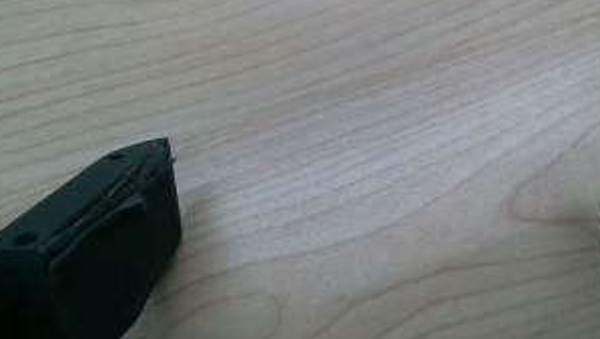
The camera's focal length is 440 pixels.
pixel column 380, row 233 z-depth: 4 in.
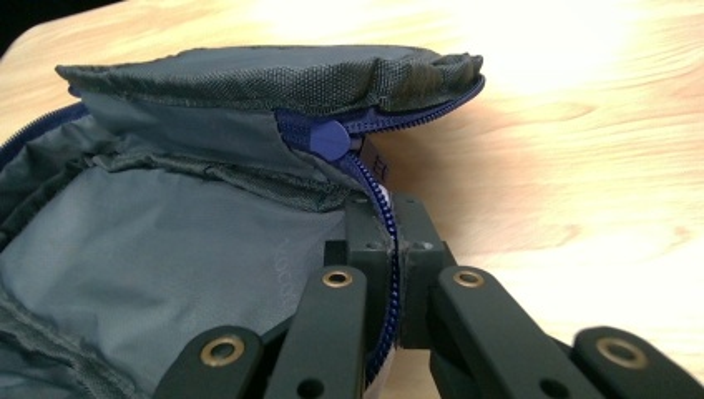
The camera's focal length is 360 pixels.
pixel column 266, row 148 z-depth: 5 in.
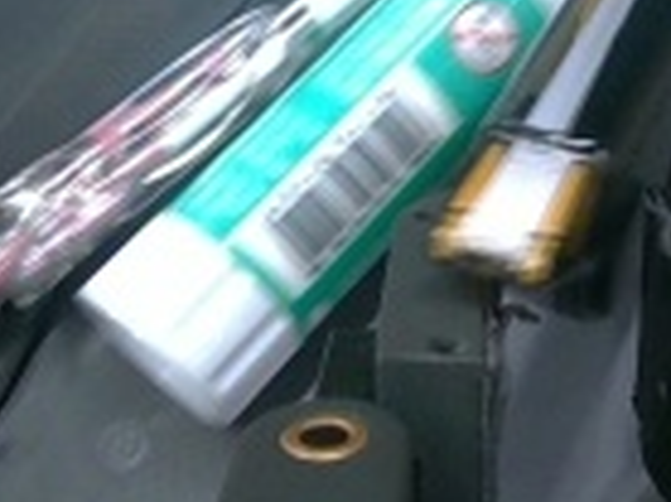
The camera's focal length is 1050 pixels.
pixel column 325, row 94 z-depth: 5 in.
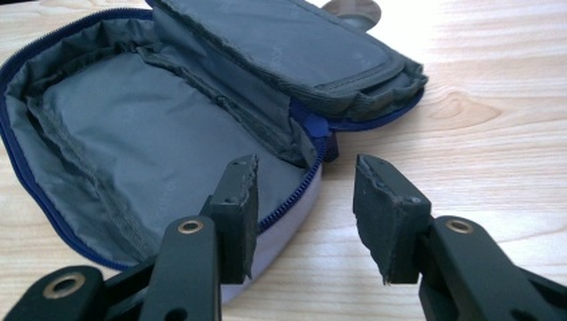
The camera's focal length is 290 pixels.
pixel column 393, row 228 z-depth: 3 in.
